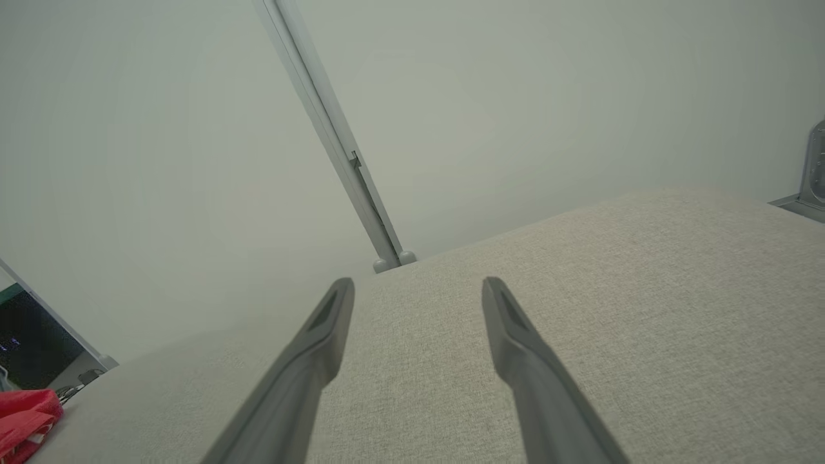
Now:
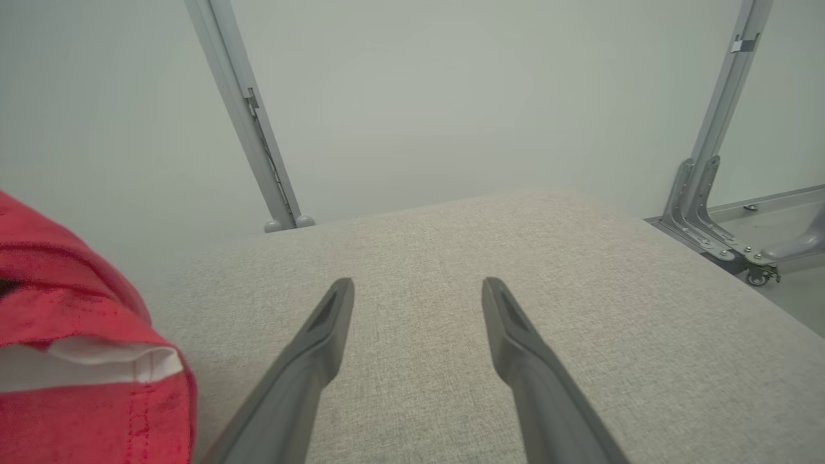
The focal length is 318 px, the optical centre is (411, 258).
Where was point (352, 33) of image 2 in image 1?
[431, 85]
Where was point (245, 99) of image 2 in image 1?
[350, 161]
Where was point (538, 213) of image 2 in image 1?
[649, 217]
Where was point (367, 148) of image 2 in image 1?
[455, 181]
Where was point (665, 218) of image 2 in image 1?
[804, 195]
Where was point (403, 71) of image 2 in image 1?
[481, 105]
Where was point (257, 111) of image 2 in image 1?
[360, 168]
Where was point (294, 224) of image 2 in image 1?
[398, 261]
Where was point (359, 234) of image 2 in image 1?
[469, 262]
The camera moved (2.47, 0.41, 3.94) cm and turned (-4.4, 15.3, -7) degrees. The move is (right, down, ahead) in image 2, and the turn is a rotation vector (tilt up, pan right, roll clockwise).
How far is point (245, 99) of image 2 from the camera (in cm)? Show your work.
In image 1: (350, 161)
Lens distortion: small
Without the rotation = (350, 161) rotated by (4.4, -15.3, 7) degrees = (268, 110)
Parallax in x = 268 - 245 = 23 px
Pixels from centre = 268 - 411 = -143 px
Depth = (focal length × move right - pixels from centre × move ahead) / parallax = (318 × 2.47 - (-143) × 3.94) / 23 = (785.46 - (-563.42)) / 23 = 1348.88 / 23 = 58.6 cm
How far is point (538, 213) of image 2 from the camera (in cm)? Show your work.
In image 1: (649, 217)
Lens distortion: small
Without the rotation = (649, 217) rotated by (4.4, -15.3, 7) degrees = (542, 220)
Parallax in y = 220 - 213 = 7 px, too small to triangulate
Depth ≈ 36.7 cm
